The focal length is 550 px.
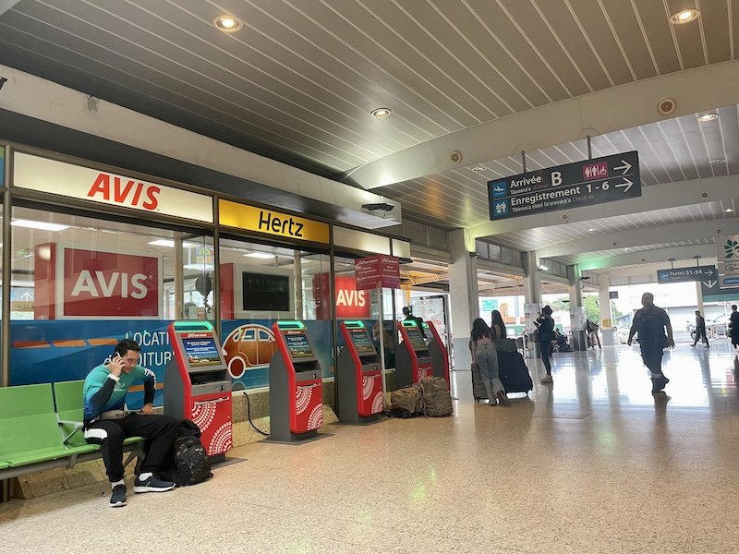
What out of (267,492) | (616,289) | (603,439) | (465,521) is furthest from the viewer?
(616,289)

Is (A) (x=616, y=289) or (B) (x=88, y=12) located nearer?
(B) (x=88, y=12)

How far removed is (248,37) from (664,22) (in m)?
3.44

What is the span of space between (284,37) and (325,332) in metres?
4.21

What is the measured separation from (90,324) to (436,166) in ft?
14.5

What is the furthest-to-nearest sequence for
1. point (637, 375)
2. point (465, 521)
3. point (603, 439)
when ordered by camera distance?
point (637, 375), point (603, 439), point (465, 521)

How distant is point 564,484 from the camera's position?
12.4ft

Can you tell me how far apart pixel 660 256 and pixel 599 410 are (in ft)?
49.8

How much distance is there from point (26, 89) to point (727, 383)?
9831mm

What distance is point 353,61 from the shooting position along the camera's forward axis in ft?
16.2

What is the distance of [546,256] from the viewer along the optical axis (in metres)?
17.5

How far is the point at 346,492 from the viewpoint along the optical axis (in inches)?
151

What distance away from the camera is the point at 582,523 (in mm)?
3021

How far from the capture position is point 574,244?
656 inches

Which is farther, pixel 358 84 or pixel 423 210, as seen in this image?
pixel 423 210

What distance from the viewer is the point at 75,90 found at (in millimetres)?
4531

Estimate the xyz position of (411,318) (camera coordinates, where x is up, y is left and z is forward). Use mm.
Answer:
(-655, -669, 8805)

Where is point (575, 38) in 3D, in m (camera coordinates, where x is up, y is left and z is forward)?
(2.06, -1.78, 4.78)

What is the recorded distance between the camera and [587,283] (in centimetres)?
2612

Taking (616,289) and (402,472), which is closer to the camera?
(402,472)

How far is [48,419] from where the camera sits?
4.16 metres

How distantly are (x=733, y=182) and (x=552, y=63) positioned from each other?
649 cm

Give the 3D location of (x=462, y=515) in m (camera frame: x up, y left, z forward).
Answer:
(-1.40, -0.54, 3.24)
